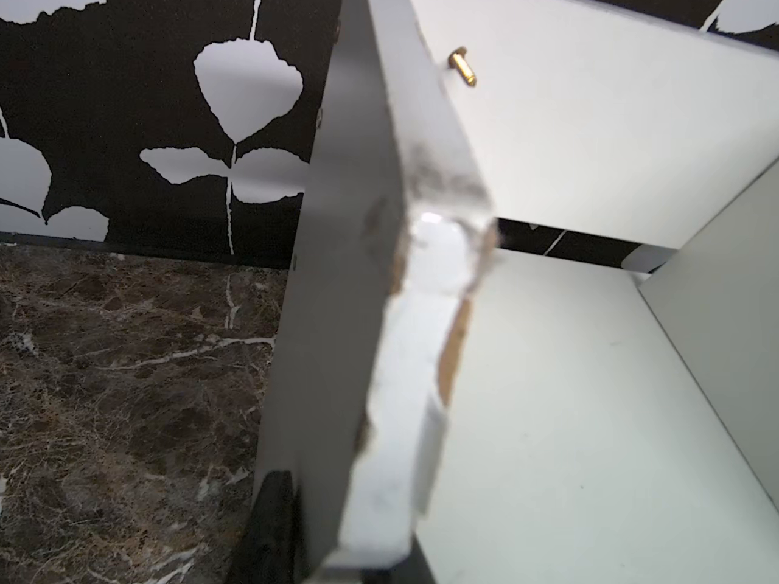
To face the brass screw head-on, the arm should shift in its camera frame up.
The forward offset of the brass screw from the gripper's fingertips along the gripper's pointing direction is 0.093 meters.
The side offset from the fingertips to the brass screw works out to 0.044 meters right.
